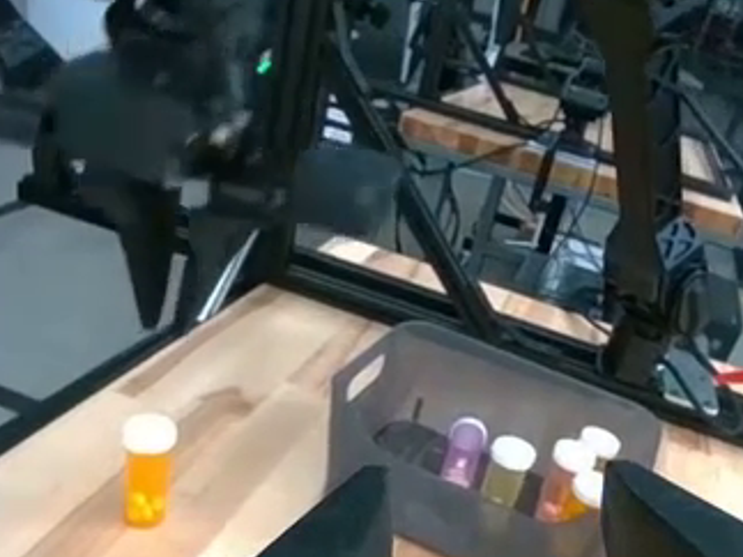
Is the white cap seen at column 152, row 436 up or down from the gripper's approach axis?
down
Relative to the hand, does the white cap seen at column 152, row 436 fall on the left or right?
left
